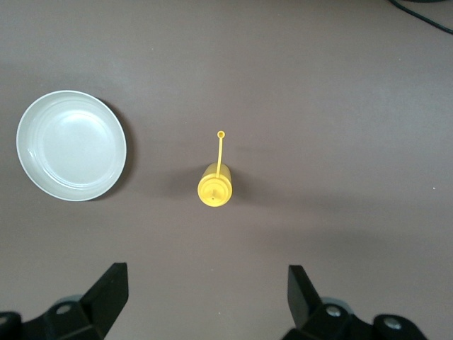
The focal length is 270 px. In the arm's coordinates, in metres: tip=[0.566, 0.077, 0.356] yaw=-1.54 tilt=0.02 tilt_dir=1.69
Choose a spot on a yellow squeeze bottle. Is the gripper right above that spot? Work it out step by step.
Yellow squeeze bottle: at (214, 185)
Going straight down, the gripper lands at: (221, 197)
Error right in the picture ≈ -0.009 m
Error up in the picture ≈ 0.016 m
Picture right, in the arm's axes = (cos(yaw), sin(yaw)) = (cos(-1.54), sin(-1.54)) = (0.031, -1.000)
Picture up, in the arm's axes = (-sin(yaw), cos(yaw)) = (1.000, 0.031)
Move = error right * picture right + error up * picture up = -0.009 * (0.031, -1.000) + 0.016 * (1.000, 0.031) = (0.016, 0.009) m
Target = tip + move = (0.566, 0.077) + (0.016, 0.009) = (0.582, 0.086) m
Length of the move = sqrt(0.016^2 + 0.009^2) = 0.018 m
Lined up (within 0.02 m)? 0.018 < 0.02, so yes
